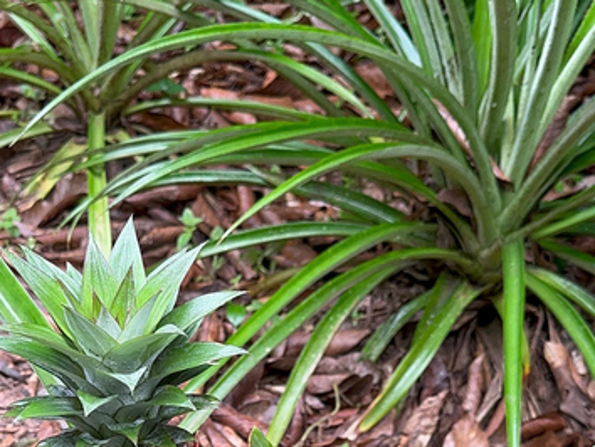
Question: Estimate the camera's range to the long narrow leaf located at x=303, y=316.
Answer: It's 119.1 centimeters away.

